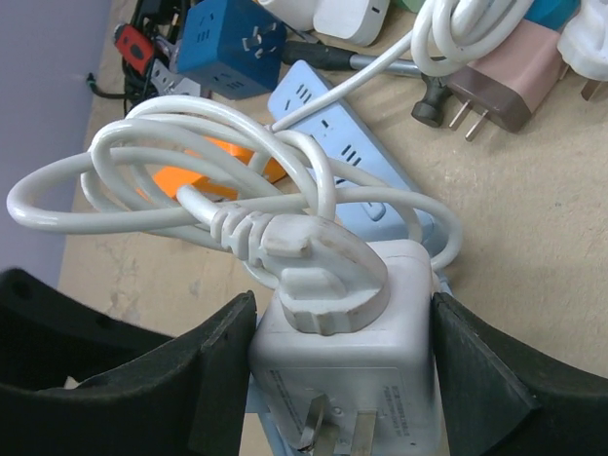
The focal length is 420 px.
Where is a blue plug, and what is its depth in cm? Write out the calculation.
Pixel: (229, 56)
Edges: (183, 37), (281, 58)
Size in pixels = sqrt((281 - 183)**2 + (58 - 37)**2) = 100 px
Real size ~ 7.9 cm
Depth = focal length * real size / size in pixels = 420 * 7.9 / 100 = 33.2 cm
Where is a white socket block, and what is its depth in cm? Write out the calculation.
Pixel: (367, 367)
Edges: (249, 356), (430, 346)
Size in pixels = sqrt((430 - 249)**2 + (356 - 346)**2) = 181 px
Real size ~ 5.3 cm
Depth = focal length * real size / size in pixels = 420 * 5.3 / 181 = 12.3 cm
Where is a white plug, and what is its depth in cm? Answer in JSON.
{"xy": [602, 43], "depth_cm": 17.1}
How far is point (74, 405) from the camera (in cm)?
5.0
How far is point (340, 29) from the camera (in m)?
0.285
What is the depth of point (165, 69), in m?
0.453
